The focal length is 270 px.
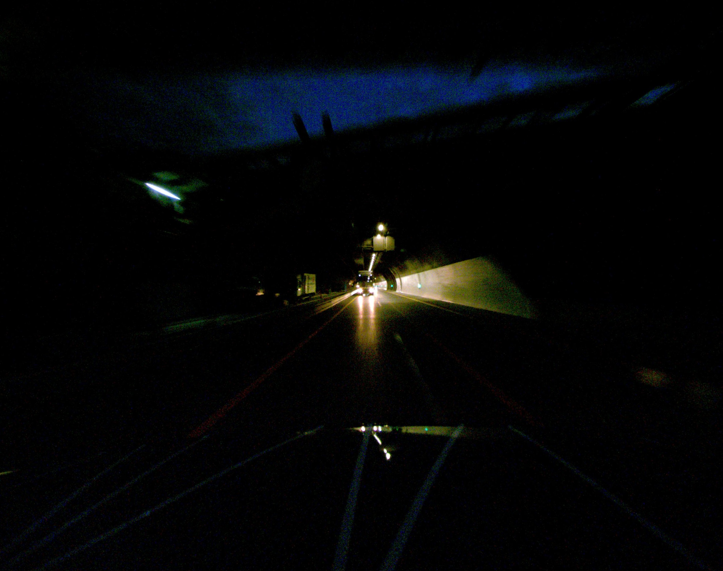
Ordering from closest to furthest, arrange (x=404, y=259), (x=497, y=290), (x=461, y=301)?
1. (x=497, y=290)
2. (x=461, y=301)
3. (x=404, y=259)

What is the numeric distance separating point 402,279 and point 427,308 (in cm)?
3576

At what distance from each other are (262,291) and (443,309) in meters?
12.0

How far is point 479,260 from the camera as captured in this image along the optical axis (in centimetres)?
1532

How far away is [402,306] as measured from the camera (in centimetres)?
2053

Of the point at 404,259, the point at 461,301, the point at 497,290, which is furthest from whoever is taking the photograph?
the point at 404,259

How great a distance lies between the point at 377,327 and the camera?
10.7m

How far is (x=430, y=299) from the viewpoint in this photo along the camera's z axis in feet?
88.1

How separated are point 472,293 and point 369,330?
9596mm

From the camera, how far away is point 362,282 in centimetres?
4460

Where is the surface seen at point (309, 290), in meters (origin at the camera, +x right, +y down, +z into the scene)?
(-5.87, 0.59, 30.71)

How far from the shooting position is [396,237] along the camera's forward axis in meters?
29.0

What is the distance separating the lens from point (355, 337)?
8.71m

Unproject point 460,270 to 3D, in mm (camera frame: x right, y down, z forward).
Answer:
(6938, -1043, 18891)

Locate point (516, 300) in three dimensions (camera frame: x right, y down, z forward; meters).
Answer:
(6.76, 0.66, 11.64)

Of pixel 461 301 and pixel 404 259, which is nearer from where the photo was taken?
pixel 461 301

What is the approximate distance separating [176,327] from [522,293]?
15.2m

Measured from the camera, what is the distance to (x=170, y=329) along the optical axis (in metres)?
11.9

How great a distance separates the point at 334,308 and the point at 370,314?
5.54 metres

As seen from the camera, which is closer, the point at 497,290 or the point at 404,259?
the point at 497,290

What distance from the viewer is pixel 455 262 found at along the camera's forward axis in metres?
19.4

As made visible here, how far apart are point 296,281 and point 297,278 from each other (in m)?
0.54
